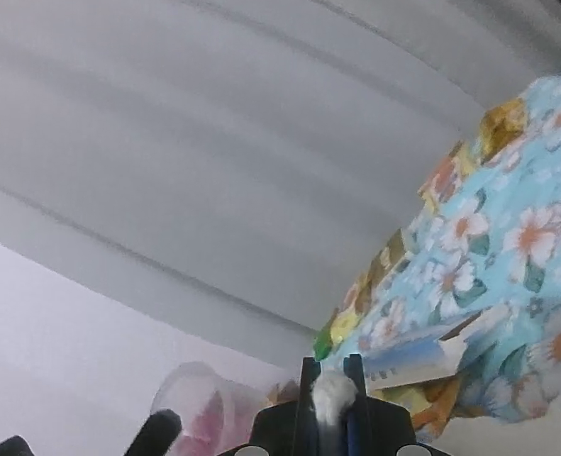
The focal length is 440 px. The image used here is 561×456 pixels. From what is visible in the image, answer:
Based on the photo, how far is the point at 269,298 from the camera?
145.2 cm

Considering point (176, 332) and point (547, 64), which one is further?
point (176, 332)

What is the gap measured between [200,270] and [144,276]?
204 millimetres

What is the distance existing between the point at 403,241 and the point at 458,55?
71.8cm

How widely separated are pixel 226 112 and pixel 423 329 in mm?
907

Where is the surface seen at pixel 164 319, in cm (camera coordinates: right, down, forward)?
(-39.1, 29.7, 140.9)

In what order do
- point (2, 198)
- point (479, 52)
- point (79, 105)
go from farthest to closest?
point (2, 198) > point (79, 105) > point (479, 52)

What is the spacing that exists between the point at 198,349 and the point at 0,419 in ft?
2.59

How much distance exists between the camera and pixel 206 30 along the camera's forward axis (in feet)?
3.35

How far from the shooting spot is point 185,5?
98.7 cm

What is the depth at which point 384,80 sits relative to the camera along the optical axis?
3.423 ft

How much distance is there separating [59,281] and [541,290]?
1445 mm

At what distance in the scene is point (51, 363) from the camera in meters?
1.30

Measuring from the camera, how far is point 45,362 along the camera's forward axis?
129.9cm

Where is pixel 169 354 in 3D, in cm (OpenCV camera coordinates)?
(-37.7, 41.0, 138.3)

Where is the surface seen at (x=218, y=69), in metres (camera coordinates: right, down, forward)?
(-0.165, -0.407, 1.070)

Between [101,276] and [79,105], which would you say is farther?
[101,276]

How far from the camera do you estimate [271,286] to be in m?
1.43

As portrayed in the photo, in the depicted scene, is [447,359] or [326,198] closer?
[447,359]

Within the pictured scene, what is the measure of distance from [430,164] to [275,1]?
0.59 m

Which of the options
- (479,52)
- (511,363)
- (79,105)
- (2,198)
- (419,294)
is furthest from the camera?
(2,198)

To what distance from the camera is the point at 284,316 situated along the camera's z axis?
58.50 inches

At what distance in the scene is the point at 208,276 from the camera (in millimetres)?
1449
